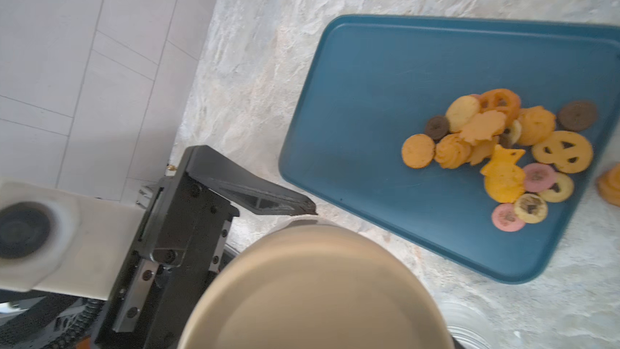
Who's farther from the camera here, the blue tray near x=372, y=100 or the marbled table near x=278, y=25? the marbled table
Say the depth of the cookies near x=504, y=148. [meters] around 0.258 meters
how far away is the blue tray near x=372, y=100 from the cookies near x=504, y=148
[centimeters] around 18.5 centimeters
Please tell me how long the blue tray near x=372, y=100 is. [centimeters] around 39.7 centimeters
